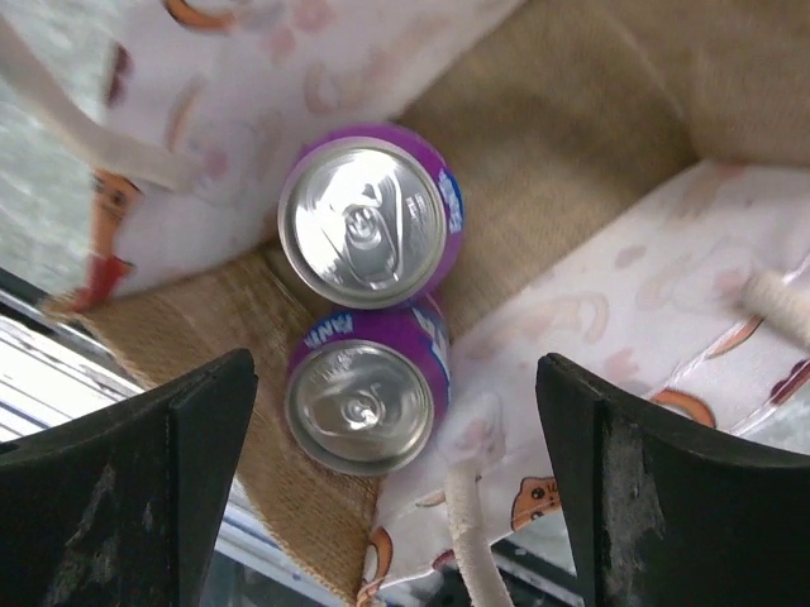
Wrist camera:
**Question:** What lateral offset separates the purple beverage can near 370,205 from the gripper's fingertips? A rough figure will do.
**Answer:** 0.01 m left

**Question:** Quick sanity check: is the canvas bag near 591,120 closer than 0.3 m to the end effector tips?
A) Yes B) No
**Answer:** A

**Question:** How much reach is still needed along the approach axis to get level with the purple beverage can near 370,205?
A) 0.04 m B) 0.02 m C) 0.03 m
**Answer:** A

